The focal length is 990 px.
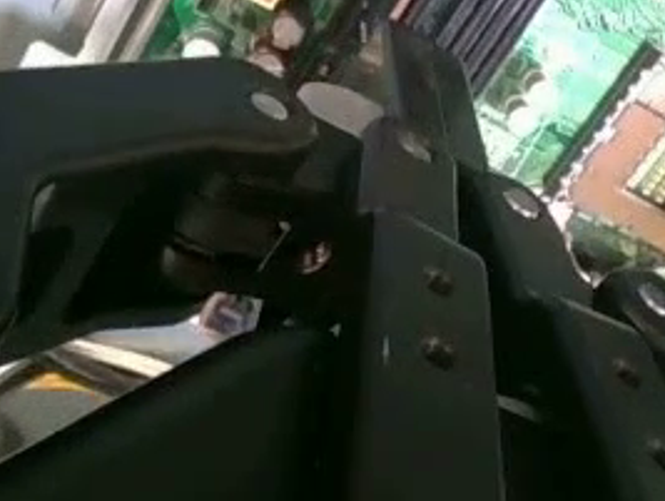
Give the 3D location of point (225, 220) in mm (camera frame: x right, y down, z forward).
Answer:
(-12, -3, 109)

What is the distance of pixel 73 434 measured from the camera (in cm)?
7.3

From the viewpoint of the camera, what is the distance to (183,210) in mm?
105

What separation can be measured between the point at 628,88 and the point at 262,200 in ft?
0.432

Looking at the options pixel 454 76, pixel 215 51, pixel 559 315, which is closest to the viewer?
pixel 559 315

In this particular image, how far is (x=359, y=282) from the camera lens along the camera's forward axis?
0.091m

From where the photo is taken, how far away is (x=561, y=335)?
9.6 cm

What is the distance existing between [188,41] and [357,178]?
0.336ft

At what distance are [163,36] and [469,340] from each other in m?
0.140

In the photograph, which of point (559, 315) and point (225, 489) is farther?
point (559, 315)

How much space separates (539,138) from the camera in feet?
0.730

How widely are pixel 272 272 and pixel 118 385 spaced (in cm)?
15.2

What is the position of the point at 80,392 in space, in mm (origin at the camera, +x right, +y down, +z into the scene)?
(-65, 36, 264)

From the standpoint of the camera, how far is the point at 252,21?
0.204 metres

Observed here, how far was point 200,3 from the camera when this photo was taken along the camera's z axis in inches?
7.98

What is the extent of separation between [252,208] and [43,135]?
2.8cm

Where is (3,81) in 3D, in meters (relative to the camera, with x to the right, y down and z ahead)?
(-0.031, -0.016, 0.092)

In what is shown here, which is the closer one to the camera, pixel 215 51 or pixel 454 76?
pixel 454 76

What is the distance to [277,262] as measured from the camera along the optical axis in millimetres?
113

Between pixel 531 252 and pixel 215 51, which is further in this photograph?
pixel 215 51

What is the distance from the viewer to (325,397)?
8.4cm

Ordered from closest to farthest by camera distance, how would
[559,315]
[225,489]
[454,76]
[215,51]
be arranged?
[225,489], [559,315], [454,76], [215,51]
